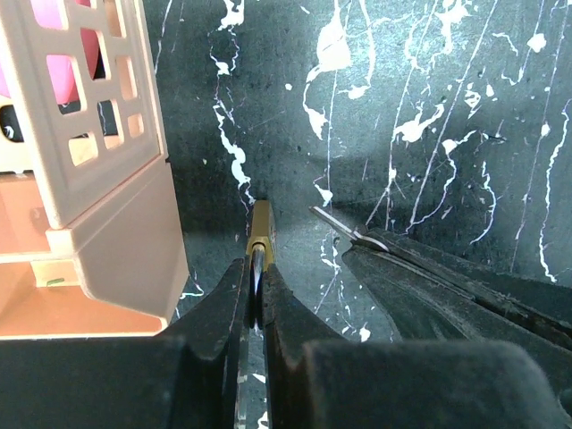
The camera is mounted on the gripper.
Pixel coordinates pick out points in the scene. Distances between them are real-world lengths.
The distance separating pixel 413,264 and pixel 466,19 is roughly 9.9 cm.
The distance between the lens and pixel 257,266 is 13.6 cm.
Comparing pixel 268,121 with pixel 105,88, the object at greater depth is pixel 268,121.
From the viewpoint of this photo, pixel 174,105 is 16.5 cm away.
In camera coordinates, pixel 466,19 has a depth of 15.4 cm.
